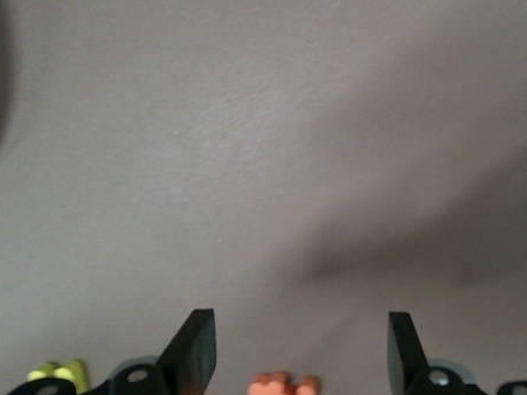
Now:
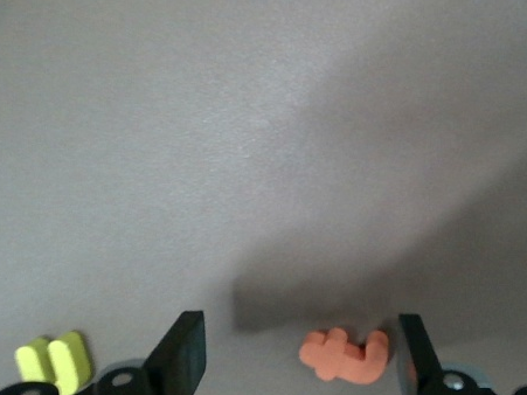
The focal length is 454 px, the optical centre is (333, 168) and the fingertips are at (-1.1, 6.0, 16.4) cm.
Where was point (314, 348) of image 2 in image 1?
[259, 387]
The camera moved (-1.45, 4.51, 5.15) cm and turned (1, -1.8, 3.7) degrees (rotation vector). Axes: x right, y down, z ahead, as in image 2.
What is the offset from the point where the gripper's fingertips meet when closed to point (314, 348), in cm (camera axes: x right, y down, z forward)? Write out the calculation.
In image 1: (259, 387)
Lens distortion: small
Without the rotation = (259, 387) rotated by (-1, 1.8, -3.7) degrees = (288, 400)
Disparity in y = 400 − 348 = 52 px
Pixels from centre = 400 − 168 = 232 px
Depth = (focal length × move down − pixels from centre × move ahead) / disparity = (454 × 4.51 − 232 × 5.15) / 52 = (2047.54 − 1194.8) / 52 = 852.74 / 52 = 16.4 cm
Right of the camera = (x − centre x) × depth / focal length = (314 − 333) × 16.4 / 454 = -0.7 cm
Down from the camera = (y − centre y) × depth / focal length = (348 − 168) × 16.4 / 454 = 6.5 cm
From the fingertips = (right, down, depth) − fingertips = (-0.7, 6.5, 16.4) − (-1.1, 6.0, 16.4) = (0.4, 0.5, 0.0) cm
Is that point where the fingertips would close? yes
